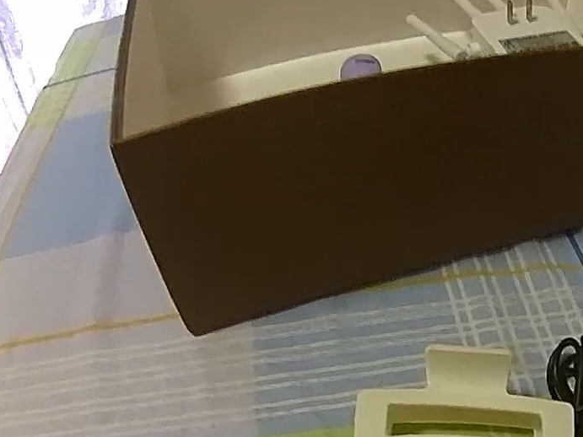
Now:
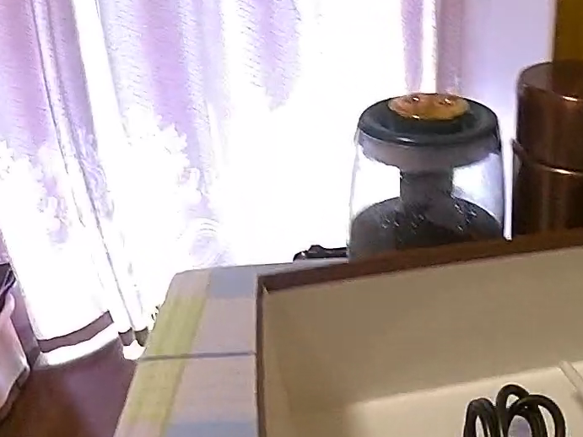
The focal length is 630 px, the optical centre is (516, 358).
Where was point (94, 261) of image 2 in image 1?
[5, 104]
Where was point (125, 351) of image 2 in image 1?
hidden
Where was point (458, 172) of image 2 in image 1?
out of view
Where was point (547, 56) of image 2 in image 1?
out of view
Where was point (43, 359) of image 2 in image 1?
out of view
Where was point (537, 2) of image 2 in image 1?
out of view
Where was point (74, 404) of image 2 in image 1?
out of view
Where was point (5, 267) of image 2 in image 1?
out of view
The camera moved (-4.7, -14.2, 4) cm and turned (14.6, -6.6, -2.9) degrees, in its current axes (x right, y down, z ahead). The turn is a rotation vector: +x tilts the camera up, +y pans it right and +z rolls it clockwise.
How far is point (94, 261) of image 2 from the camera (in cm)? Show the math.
Same point in image 1: (5, 104)
Lens distortion: too large to triangulate
Depth ≈ 133.1 cm
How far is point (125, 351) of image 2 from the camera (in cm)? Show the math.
Same point in image 1: hidden, so can't triangulate
Depth ≈ 153.4 cm
